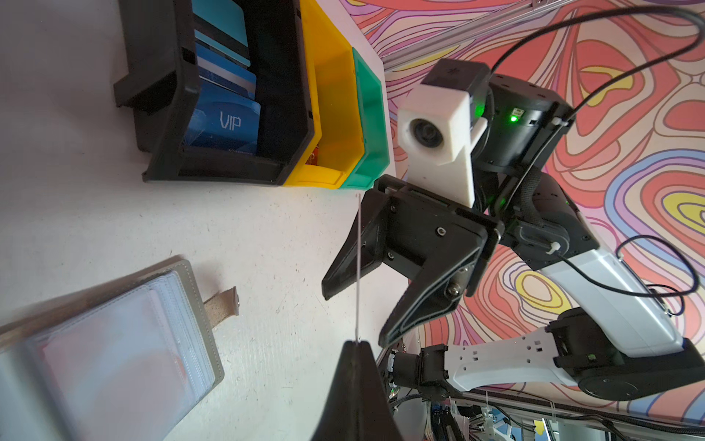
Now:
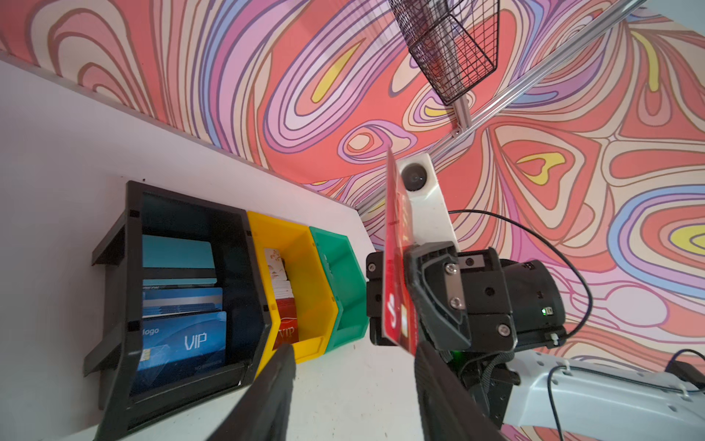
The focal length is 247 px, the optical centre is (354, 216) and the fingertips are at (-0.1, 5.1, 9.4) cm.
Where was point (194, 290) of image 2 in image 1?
[227, 63]
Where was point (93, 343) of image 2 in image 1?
[117, 73]
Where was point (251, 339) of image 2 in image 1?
[284, 144]
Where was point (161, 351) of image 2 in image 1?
[197, 116]
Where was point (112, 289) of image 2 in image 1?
[135, 13]
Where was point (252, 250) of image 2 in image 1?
[301, 38]
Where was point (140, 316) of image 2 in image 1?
[194, 50]
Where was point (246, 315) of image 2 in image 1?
[277, 117]
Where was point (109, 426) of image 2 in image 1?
[164, 161]
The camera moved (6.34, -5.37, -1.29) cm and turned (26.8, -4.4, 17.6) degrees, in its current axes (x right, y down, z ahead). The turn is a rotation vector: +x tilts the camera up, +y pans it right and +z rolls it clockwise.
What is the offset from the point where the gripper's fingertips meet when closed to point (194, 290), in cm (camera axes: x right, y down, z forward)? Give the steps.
In image 1: (227, 63)
Lens distortion: small, but non-square pixels can throw off triangulation
Estimated depth ≈ 27.1 cm
Right of the camera ≈ -17.6 cm
Down from the camera ≈ 7.6 cm
Offset = (right, down, depth) − fingertips = (-17.6, 7.6, 27.1) − (-0.1, 5.1, 9.4) = (-17.5, 2.5, 17.7) cm
Would closing now pinch that exact spot? no
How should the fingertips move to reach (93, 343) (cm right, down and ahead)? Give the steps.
In image 1: (117, 73)
Lens distortion: small, but non-square pixels can throw off triangulation
Estimated depth ≈ 20.6 cm
Right of the camera ≈ -21.9 cm
Down from the camera ≈ 9.8 cm
Offset = (right, down, depth) − fingertips = (-21.9, 9.8, 20.6) − (-0.1, 5.1, 9.4) = (-21.8, 4.7, 11.2) cm
Would closing now pinch that exact spot? no
